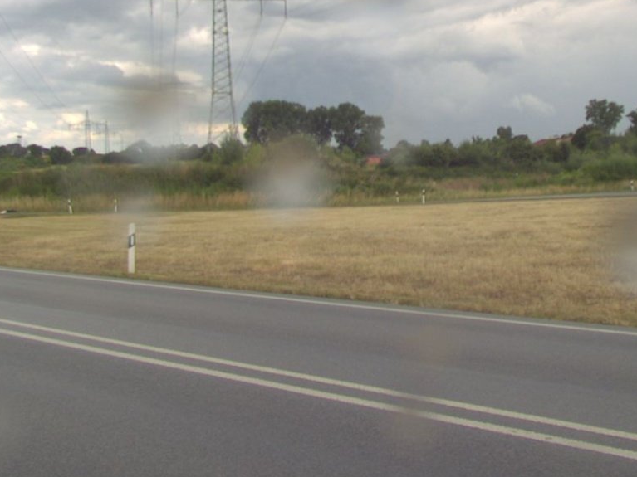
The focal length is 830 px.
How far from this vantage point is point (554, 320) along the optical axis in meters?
9.72

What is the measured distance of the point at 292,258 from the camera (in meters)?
20.5

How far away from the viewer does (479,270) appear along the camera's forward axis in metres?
15.8

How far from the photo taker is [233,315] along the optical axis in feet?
35.8

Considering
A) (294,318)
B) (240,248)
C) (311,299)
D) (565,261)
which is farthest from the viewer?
(240,248)

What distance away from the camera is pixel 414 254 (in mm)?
20459

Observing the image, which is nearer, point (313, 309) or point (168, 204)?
point (313, 309)

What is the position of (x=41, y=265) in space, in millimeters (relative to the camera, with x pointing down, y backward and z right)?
(657, -21694, -7085)

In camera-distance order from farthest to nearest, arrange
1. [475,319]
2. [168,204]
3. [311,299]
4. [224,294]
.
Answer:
[168,204], [224,294], [311,299], [475,319]

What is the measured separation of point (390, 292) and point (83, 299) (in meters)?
4.90

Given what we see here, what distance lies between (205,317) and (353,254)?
1068 centimetres

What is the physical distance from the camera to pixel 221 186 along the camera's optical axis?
259 feet

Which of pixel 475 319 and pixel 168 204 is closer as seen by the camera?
pixel 475 319

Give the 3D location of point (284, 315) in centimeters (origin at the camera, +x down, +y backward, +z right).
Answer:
(97, -1085, -43)

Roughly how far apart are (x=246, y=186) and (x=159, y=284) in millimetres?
64215

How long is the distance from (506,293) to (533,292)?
444mm

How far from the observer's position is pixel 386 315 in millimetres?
10643

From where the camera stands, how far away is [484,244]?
75.1ft

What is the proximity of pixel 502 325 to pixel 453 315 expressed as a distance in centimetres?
96

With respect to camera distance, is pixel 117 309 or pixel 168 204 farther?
pixel 168 204

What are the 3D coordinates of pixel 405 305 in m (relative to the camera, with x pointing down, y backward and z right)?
(0.92, -11.77, 1.25)

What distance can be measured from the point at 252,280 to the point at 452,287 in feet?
14.1

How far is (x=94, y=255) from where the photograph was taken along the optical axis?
24172 mm
